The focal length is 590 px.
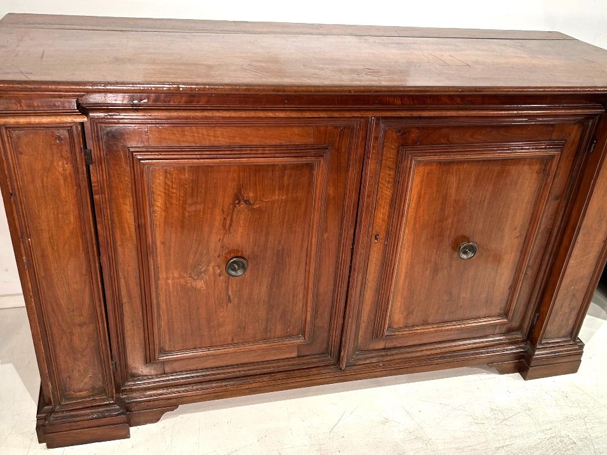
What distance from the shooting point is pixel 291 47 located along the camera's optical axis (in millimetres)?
1508

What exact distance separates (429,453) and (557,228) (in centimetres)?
75

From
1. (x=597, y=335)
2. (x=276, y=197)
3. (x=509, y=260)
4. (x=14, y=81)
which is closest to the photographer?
(x=14, y=81)

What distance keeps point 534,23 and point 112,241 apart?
1.54m

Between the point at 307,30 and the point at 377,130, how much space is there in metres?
0.48

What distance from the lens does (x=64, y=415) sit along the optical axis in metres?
1.59

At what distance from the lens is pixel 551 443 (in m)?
1.71

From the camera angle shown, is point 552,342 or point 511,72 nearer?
point 511,72

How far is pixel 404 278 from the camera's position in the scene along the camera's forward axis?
5.45 ft

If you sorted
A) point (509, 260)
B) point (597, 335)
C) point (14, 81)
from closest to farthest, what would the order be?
point (14, 81), point (509, 260), point (597, 335)

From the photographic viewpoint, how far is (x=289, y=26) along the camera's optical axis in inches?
67.9

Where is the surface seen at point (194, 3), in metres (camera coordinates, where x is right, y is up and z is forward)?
(-0.32, 0.66, 1.74)

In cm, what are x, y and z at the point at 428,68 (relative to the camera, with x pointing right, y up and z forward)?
(31, 39, 144)

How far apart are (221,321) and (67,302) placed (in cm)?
39

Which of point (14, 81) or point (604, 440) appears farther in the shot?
point (604, 440)

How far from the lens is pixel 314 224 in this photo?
4.92 feet

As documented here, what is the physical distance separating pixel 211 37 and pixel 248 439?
111 cm

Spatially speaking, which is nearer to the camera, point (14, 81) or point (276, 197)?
point (14, 81)

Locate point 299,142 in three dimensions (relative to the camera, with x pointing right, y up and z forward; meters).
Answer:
(-0.01, 0.20, 1.36)

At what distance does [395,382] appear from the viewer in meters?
1.90

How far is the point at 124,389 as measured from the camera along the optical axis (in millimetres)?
1636

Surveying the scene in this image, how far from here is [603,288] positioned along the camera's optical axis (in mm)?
2401

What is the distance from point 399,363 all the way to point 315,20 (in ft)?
3.61
